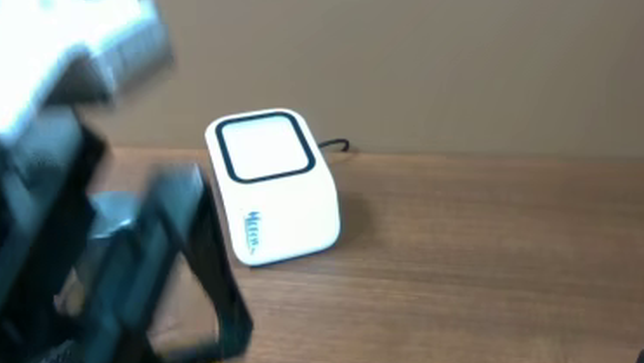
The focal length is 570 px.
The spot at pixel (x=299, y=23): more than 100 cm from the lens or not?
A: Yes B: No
B: No
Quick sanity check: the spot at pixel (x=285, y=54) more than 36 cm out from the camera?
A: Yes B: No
A: Yes
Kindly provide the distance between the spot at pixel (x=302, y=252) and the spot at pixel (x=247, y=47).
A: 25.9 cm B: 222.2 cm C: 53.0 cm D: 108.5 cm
A: 25.9 cm
